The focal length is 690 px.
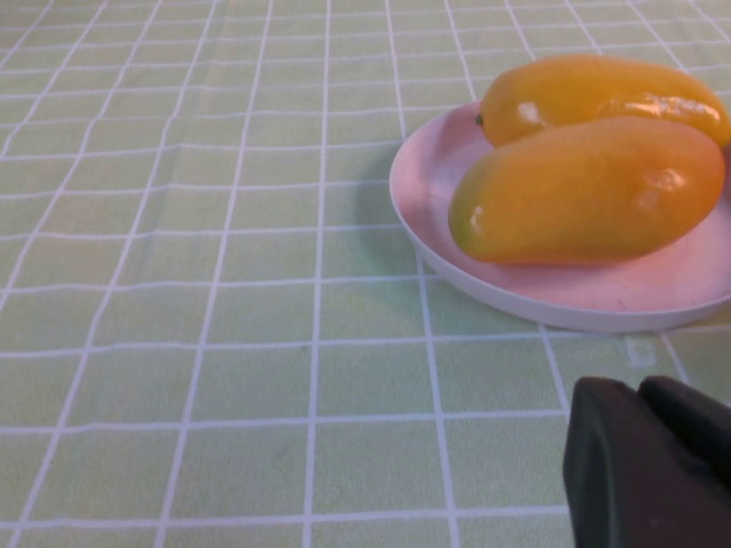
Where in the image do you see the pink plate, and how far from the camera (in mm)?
(537, 303), 272 mm

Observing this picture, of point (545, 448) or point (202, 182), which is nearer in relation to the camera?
point (545, 448)

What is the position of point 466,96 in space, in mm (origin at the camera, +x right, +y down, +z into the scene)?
(67, -119, 438)

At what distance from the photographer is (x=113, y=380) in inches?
10.98

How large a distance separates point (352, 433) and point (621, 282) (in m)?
0.140

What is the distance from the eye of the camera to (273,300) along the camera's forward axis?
1.012 ft

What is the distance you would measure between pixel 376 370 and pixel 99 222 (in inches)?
6.95

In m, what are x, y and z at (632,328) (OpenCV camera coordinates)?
(0.108, 0.018, 0.277)

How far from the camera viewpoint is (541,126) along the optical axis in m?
0.326

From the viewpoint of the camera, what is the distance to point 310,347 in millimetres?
286

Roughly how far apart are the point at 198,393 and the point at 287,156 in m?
0.172

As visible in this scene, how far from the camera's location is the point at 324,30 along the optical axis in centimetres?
52.6

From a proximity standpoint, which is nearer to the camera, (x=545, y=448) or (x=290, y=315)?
(x=545, y=448)

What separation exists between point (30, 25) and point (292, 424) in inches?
18.52

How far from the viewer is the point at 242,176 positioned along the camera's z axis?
0.384 metres

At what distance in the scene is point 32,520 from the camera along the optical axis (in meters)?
0.235

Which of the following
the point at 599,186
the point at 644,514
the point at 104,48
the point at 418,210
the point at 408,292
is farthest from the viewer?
the point at 104,48

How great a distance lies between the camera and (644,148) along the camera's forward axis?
27.9 centimetres
